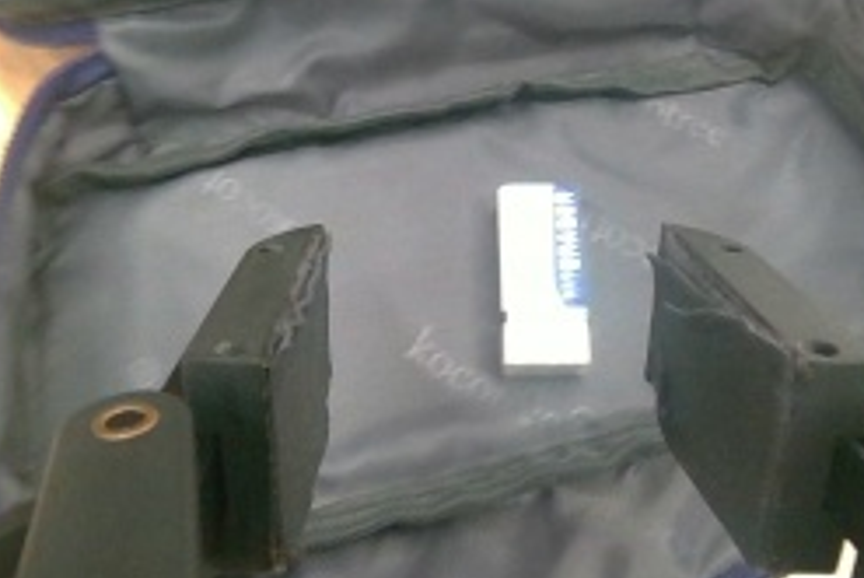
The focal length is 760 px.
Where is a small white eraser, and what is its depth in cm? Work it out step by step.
Location: (550, 278)
Endpoints: (502, 279), (583, 277)
Size in the image = √((583 - 502)² + (279 - 277)²) = 81 px
Real size ≈ 1.7 cm
Depth = focal length × real size / size in the image = 760 × 1.7 / 81 = 16.0 cm
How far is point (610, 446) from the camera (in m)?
0.153
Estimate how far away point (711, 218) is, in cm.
18.1
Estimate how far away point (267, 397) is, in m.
0.071
